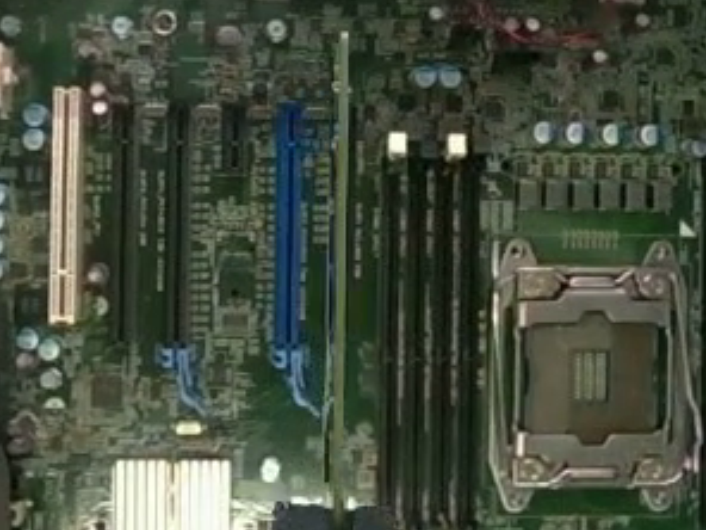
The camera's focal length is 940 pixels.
the spot at (480, 13) distance from viewpoint = 14.1 in
Distance (the spot at (497, 504), the spot at (401, 201)) = 4.8 in
measured depth of the spot at (165, 192) = 13.7 in
the spot at (480, 13) to the spot at (428, 17) straight line = 0.8 in
